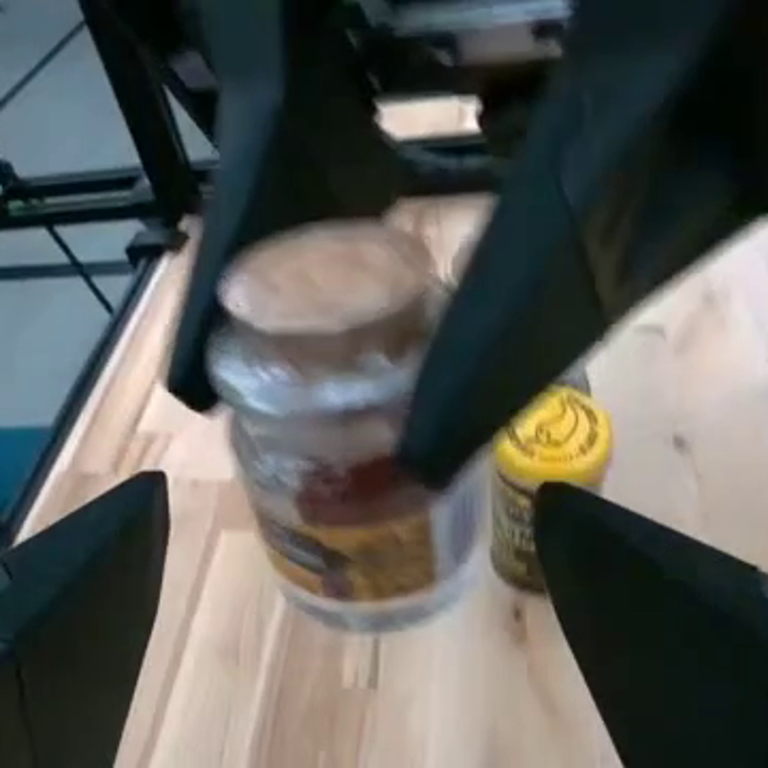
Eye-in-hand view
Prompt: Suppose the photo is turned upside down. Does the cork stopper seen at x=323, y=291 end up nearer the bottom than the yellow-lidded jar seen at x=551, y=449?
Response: yes

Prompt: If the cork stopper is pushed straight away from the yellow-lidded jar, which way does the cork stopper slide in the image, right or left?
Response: left

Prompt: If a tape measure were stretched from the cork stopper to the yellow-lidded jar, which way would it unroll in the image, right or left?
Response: right

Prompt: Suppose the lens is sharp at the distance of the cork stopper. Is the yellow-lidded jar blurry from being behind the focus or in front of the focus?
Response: behind the focus

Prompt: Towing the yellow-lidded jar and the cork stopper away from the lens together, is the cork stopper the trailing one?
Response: yes

